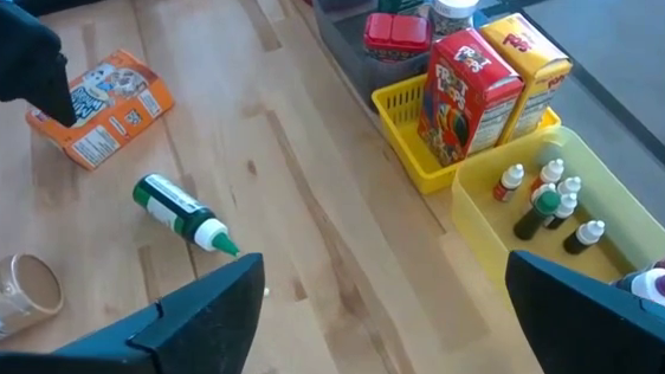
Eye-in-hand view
Query: With respect to the gripper, is the orange cereal box at (120, 92) located on the left or on the right?
Result: Left.
Query: Align with the yellow tray at (396, 98): left or right?
Result: Right.
Query: lateral delta fingertips to the green-capped bottle at (175, 208)
Result: 17.5 cm left.
Query: Advance the TCP 10 cm along its approach direction: would it remain short of the orange cereal box at (120, 92)? Reply YES or NO.
Result: YES.
